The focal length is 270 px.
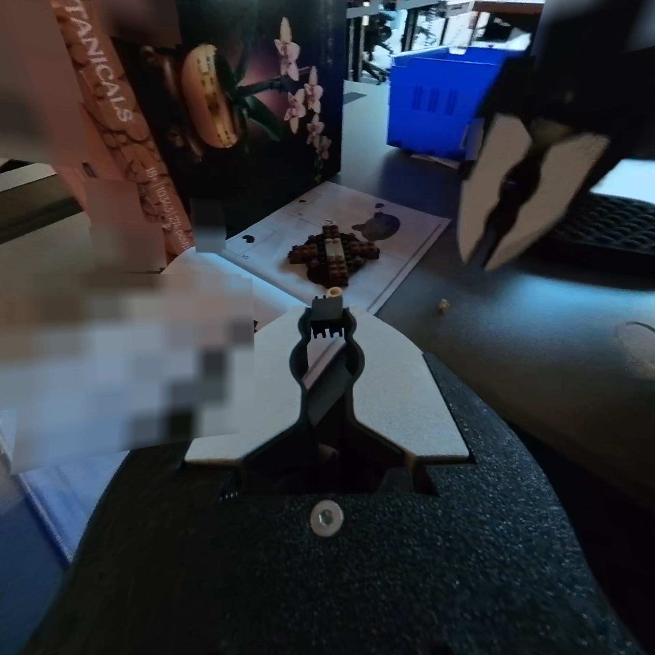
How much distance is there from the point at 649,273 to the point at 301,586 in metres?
0.376

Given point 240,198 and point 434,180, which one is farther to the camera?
point 434,180

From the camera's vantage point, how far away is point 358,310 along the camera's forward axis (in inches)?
4.72

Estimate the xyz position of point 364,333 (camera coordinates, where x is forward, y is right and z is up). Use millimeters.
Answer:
(105, 14, -2)

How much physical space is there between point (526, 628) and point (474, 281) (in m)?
0.252

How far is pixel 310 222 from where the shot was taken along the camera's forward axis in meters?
0.311

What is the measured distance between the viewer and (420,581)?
0.042m

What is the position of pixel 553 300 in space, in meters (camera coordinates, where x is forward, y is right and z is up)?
(0.237, 0.195, 0.024)

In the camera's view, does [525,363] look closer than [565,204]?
No

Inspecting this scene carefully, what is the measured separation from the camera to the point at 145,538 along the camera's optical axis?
2.00 inches

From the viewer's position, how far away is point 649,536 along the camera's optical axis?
0.128 meters

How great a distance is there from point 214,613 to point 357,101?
79.4 centimetres

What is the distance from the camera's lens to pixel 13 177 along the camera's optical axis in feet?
1.244

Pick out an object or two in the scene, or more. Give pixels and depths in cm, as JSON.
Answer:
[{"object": "tall dark box", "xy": [248, 106], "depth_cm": 23.7}, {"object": "flat dark brown brick model", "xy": [333, 255], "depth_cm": 25.4}, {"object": "white instruction booklet", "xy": [401, 262], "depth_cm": 26.8}, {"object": "blue bin", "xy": [439, 103], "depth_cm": 35.5}, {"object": "black keyboard", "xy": [609, 227], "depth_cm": 27.2}, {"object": "dark grey desk", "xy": [514, 336], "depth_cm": 21.3}]

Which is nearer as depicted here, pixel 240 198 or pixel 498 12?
pixel 240 198

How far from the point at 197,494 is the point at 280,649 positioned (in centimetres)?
3.0

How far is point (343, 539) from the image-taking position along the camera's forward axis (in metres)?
0.047

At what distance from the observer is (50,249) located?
0.279 meters
